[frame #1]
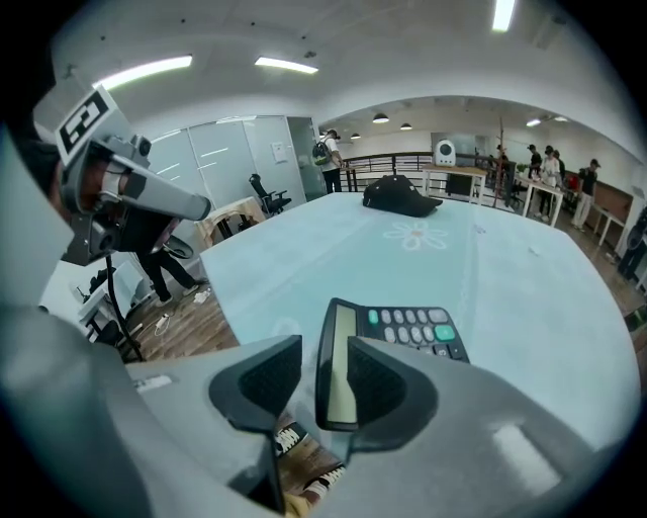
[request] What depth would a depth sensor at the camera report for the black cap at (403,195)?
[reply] 41 cm
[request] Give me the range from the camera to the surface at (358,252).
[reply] 30 cm
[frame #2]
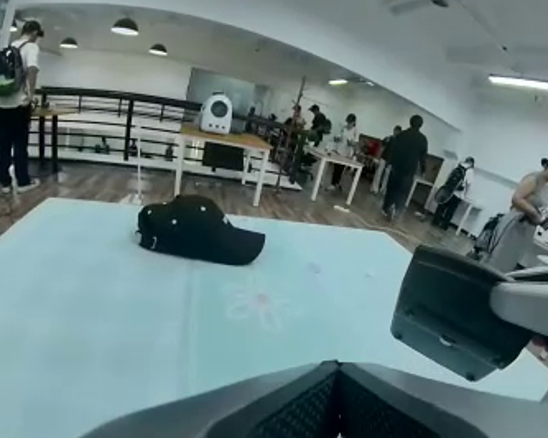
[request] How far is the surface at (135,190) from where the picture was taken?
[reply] 271 cm
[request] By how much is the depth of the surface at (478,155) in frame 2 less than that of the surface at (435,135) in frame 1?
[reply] 103 cm
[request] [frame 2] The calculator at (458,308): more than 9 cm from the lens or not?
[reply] yes
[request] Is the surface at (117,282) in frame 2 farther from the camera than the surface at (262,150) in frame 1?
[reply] no
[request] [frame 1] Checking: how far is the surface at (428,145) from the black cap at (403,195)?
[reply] 813 cm
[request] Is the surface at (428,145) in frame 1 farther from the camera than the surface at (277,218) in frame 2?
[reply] yes
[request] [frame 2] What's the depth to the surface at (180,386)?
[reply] 27 cm
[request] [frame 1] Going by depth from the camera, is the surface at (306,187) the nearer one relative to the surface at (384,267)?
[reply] no
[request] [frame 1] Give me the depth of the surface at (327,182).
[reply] 311 cm
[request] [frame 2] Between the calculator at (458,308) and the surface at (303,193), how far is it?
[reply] 393 cm
